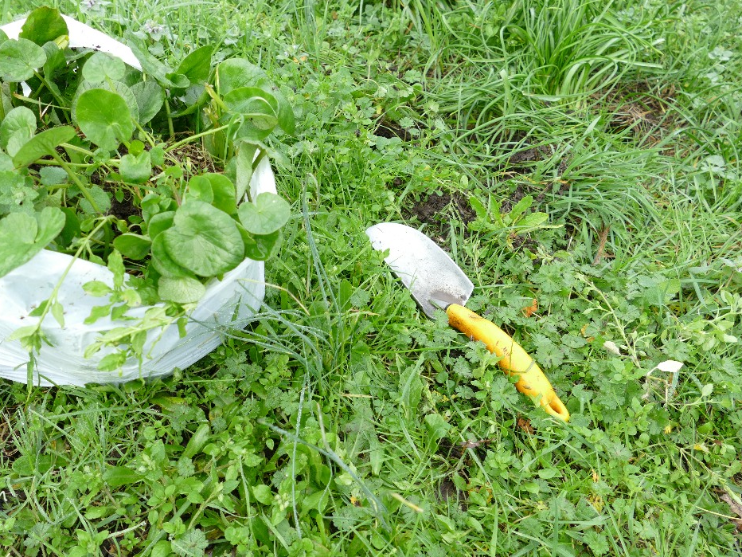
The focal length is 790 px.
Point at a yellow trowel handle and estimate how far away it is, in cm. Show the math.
Pixel: (509, 358)
Opposite edges: (451, 304), (569, 416)
Span in pixels = sqrt((569 - 451)^2 + (416 - 304)^2) = 163 px
Actual span: about 15.8 cm
Depth = focal length * actual span / span in pixels = 790 * 15.8 / 163 = 76.6 cm
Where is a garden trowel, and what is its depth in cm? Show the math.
Pixel: (451, 299)
Opposite edges: (380, 223), (568, 420)
Span in pixels = sqrt((568 - 380)^2 + (420 - 223)^2) = 272 px
Actual span: about 28.4 cm
Depth = focal length * actual span / span in pixels = 790 * 28.4 / 272 = 82.5 cm
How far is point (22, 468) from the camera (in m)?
0.70
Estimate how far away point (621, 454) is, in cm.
73.9
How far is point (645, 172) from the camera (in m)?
0.95
